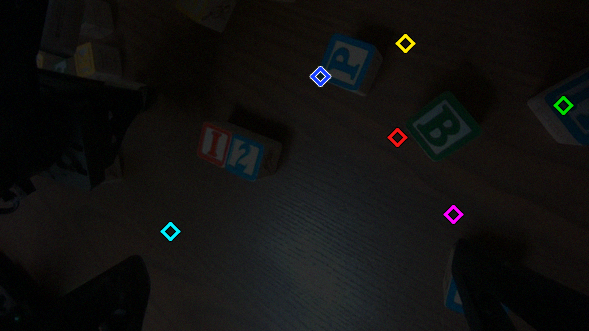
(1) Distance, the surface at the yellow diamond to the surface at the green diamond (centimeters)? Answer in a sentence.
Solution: From the surface at the yellow diamond to the surface at the green diamond it is 9.3cm.
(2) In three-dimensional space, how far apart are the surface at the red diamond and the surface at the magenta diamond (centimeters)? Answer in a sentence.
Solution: From the surface at the red diamond to the surface at the magenta diamond it is 6.3cm.
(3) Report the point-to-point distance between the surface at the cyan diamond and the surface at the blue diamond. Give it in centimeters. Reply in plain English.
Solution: Straight-line distance, the surface at the cyan diamond to the surface at the blue diamond: 23.0cm.
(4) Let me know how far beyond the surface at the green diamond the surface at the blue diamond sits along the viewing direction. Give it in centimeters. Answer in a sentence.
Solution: Relative to the camera, the surface at the blue diamond is deeper than the surface at the green diamond by 5.0cm.
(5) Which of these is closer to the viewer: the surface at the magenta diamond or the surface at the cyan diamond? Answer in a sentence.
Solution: From the camera's viewpoint, the closer of the surface at the magenta diamond and the surface at the cyan diamond is the surface at the magenta diamond.
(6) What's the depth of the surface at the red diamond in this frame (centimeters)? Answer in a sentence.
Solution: The z-distance from the camera to the surface at the red diamond is 20.7cm.
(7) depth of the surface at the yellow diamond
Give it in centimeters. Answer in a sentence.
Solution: The depth of the surface at the yellow diamond is 19.8cm.
